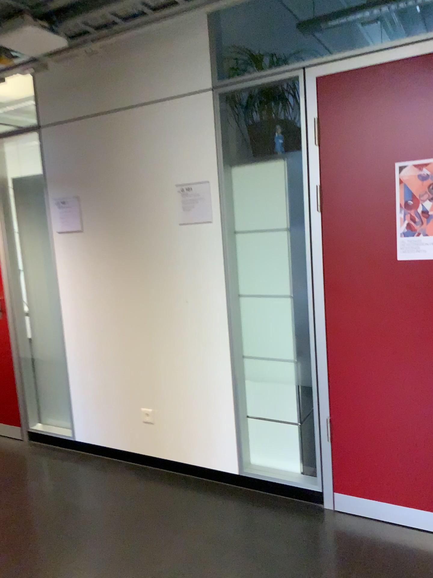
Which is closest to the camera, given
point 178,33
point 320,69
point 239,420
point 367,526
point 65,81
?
point 320,69

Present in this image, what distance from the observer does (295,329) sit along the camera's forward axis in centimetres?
248

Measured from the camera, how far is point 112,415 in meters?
3.09

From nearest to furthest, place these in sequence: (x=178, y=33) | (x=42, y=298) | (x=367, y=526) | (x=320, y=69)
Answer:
(x=320, y=69) < (x=367, y=526) < (x=178, y=33) < (x=42, y=298)

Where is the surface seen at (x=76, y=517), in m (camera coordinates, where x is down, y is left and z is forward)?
(1.22, 0.72, 2.51)

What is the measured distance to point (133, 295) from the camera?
287 centimetres

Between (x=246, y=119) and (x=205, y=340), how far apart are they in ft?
4.13

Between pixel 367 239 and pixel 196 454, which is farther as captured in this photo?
pixel 196 454

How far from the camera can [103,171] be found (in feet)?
9.33

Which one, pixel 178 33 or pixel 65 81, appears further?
pixel 65 81

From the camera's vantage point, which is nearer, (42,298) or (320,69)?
(320,69)

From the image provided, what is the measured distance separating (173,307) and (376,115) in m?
1.43

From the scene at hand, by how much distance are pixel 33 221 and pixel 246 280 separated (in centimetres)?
168

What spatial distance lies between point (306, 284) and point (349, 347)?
36cm

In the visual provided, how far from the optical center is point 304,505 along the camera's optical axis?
97.4 inches

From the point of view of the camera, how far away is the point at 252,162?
8.53ft

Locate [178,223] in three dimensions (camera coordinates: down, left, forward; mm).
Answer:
(-325, 205, 2645)

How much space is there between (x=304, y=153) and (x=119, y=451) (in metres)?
2.15

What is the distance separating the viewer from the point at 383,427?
226 centimetres

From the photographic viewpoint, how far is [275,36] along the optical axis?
2943mm

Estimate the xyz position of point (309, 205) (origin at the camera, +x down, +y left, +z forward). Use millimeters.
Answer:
(-364, -441, 2271)

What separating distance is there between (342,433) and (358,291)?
714mm

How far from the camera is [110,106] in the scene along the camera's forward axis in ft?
9.04
